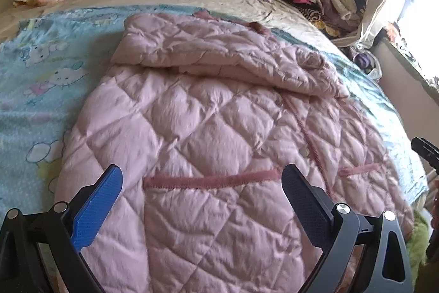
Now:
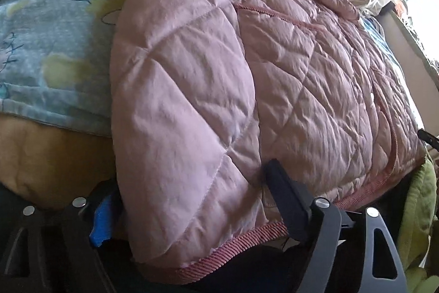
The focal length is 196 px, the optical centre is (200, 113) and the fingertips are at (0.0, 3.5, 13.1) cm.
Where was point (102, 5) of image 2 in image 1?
[47, 169]
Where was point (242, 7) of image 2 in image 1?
[149, 185]
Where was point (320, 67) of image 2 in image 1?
[228, 241]
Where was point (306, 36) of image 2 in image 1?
[219, 206]
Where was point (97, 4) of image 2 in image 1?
[44, 169]
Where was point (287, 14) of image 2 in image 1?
[209, 172]
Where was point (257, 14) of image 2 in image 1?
[163, 193]
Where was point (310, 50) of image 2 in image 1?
[220, 224]
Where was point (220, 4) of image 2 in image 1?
[125, 190]
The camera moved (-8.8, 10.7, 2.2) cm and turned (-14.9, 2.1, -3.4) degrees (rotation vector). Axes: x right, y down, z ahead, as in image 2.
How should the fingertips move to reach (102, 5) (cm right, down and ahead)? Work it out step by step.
Same point in image 1: (47, 169)
Lens distortion: too large to triangulate
Estimated depth: about 14.0 cm
Right of the camera: about -8.8 cm
Down from the camera: about -9.7 cm
From the fingertips = (right, down, depth) - fingertips = (-8.8, -9.7, 14.0) - (0.0, 3.5, 13.1) = (-8.8, -13.2, 0.9) cm
Between the fingers? no
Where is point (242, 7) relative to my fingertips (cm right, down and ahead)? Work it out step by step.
Same point in image 1: (149, 185)
Lens distortion: too large to triangulate
Estimated depth: about 14.8 cm
Right of the camera: about 3.6 cm
Down from the camera: about -9.1 cm
From the fingertips = (right, down, depth) - fingertips = (3.6, -9.1, 14.8) - (0.0, 3.5, 13.1) = (3.6, -12.6, 1.7) cm
Between the fingers? no
